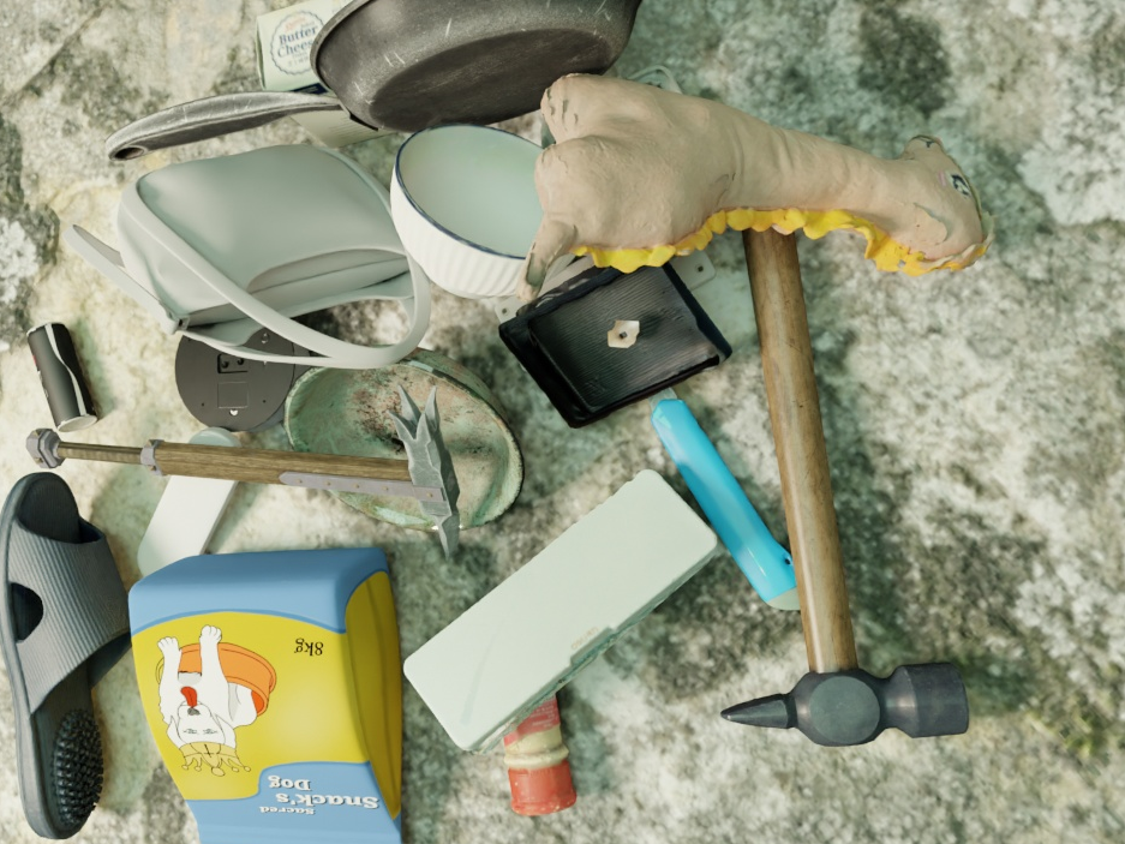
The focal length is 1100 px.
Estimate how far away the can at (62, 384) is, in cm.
84.0
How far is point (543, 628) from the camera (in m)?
0.632
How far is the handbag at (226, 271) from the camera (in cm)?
67.6
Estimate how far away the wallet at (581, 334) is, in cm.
66.9
